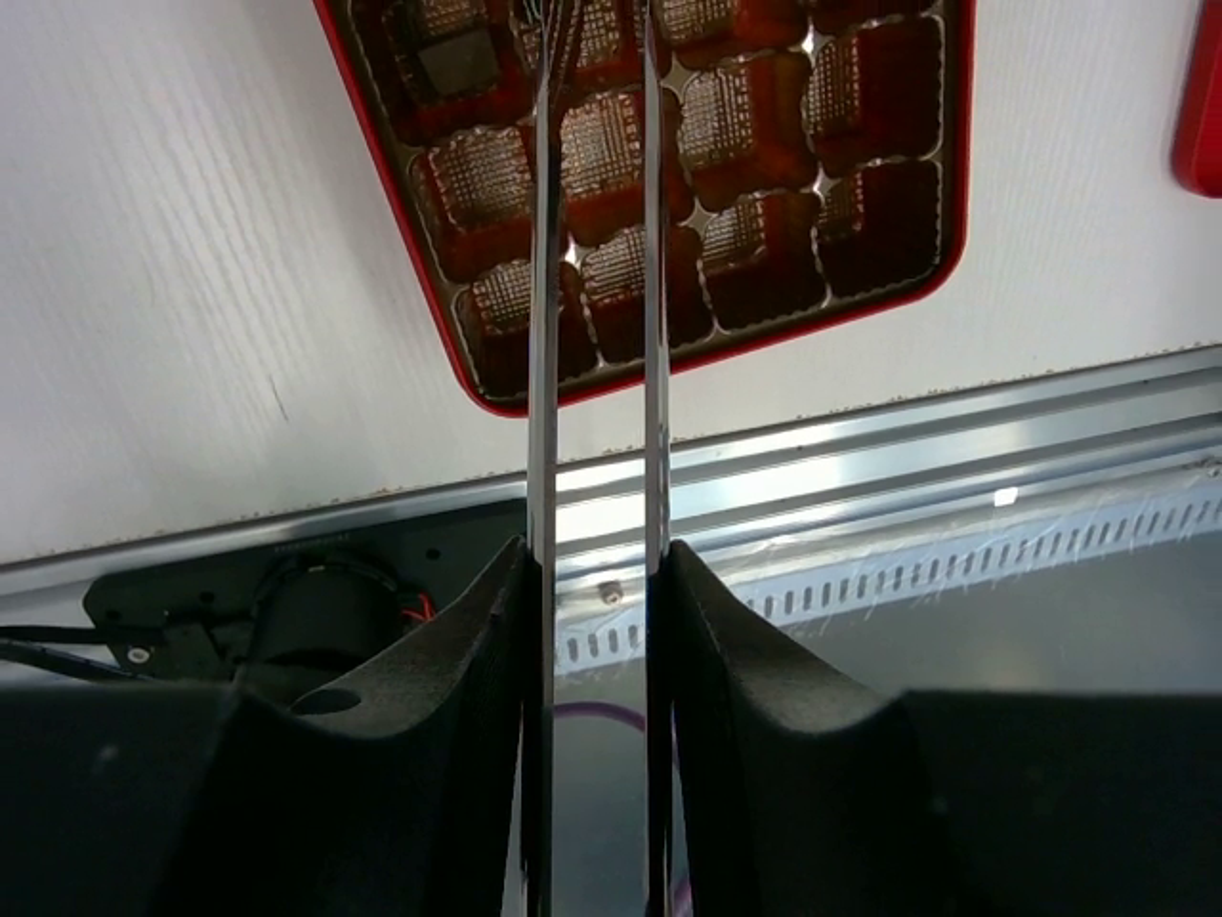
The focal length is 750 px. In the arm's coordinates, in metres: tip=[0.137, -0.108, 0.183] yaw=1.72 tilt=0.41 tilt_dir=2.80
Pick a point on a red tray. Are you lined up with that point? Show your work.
Red tray: pixel (867, 86)
Spot straight below the gripper: (515, 310)
Error right in the image ≈ 0.130 m
Error up in the image ≈ 0.077 m
Image right, in the arm's axes = (cos(yaw), sin(yaw)) = (cos(1.72), sin(1.72)) = (-0.149, 0.989)
Image up, in the arm's axes = (-sin(yaw), cos(yaw)) = (-0.989, -0.149)
Move = error right * image right + error up * image up = 0.130 * (-0.149, 0.989) + 0.077 * (-0.989, -0.149) = (-0.096, 0.117) m
Goal = tip + move = (0.137, -0.108) + (-0.096, 0.117) = (0.041, 0.009) m
Distance to move = sqrt((-0.096)^2 + 0.117^2) = 0.151 m
Lined up (within 0.02 m)? 0.151 >= 0.02, so no
